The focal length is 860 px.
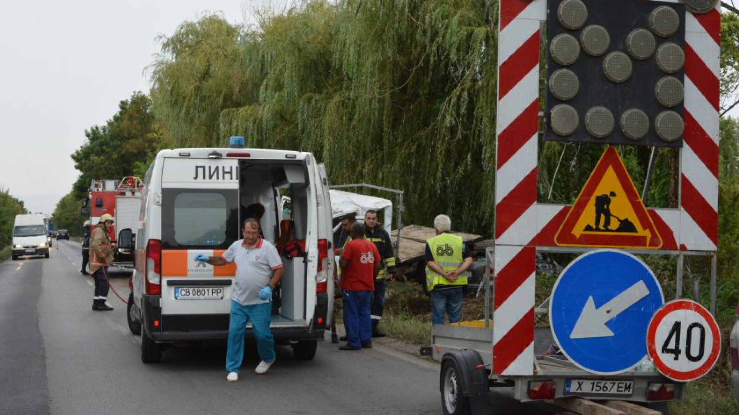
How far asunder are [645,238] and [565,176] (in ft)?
35.4

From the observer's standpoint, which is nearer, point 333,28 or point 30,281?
point 333,28

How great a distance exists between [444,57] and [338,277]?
21.2 feet

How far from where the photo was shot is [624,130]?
556cm

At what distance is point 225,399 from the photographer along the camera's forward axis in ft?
26.2

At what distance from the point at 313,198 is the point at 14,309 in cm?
1066

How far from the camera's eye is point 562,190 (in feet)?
53.3

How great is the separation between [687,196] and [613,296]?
0.83 m

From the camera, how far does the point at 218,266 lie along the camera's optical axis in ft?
31.0

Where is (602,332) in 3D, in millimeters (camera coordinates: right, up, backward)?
(1520, -821, -5645)

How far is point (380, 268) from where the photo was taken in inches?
482

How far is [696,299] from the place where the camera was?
5707 millimetres

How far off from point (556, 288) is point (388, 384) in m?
3.61

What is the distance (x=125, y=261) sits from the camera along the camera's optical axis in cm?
2589

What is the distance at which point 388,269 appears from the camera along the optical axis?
44.8 feet

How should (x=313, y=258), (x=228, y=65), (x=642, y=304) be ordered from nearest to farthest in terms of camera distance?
(x=642, y=304) < (x=313, y=258) < (x=228, y=65)

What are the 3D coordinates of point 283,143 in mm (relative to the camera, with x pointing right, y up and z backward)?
(-2144, 1590, -21438)

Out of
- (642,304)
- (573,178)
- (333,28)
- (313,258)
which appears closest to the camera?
(642,304)

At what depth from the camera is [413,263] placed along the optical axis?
18.5m

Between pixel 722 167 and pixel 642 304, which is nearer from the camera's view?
pixel 642 304

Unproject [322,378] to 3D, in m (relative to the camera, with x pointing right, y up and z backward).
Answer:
(-0.50, -1.83, -9.20)

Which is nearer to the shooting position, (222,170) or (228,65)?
(222,170)

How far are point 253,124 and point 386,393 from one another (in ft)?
47.0
